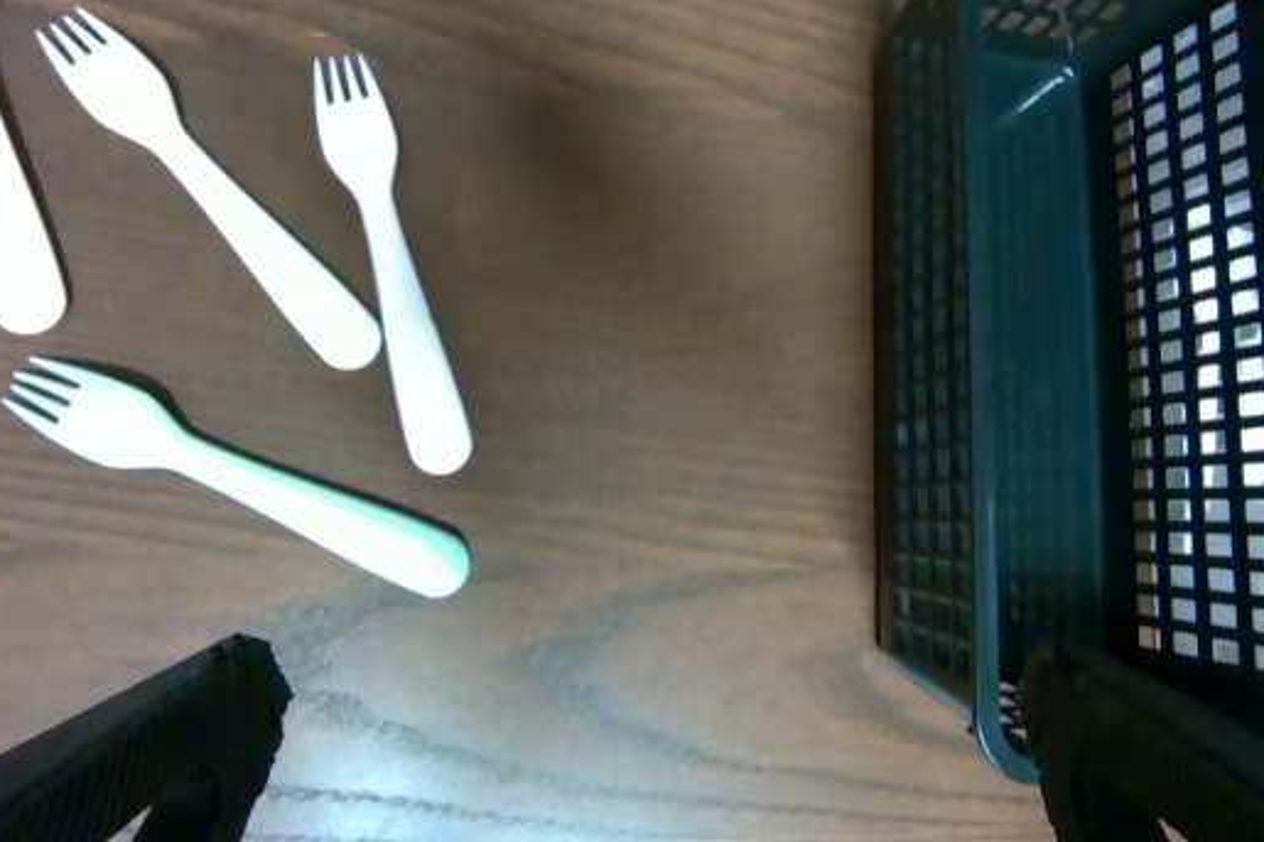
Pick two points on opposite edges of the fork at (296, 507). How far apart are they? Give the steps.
Actual size: about 15.9 cm
Opposite edges: (12, 378), (461, 583)
Apparent size = sqrt((461 - 12)^2 + (583 - 378)^2) = 494 px
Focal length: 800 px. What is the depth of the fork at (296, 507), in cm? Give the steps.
Distance from the camera = focal length * actual size / apparent size = 800 * 15.9 / 494 = 25.7 cm
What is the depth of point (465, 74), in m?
0.301
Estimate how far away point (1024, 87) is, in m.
0.350
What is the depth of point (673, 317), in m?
0.306
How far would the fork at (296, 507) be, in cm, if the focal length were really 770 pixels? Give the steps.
Distance from the camera = focal length * actual size / apparent size = 770 * 15.9 / 494 = 24.8 cm
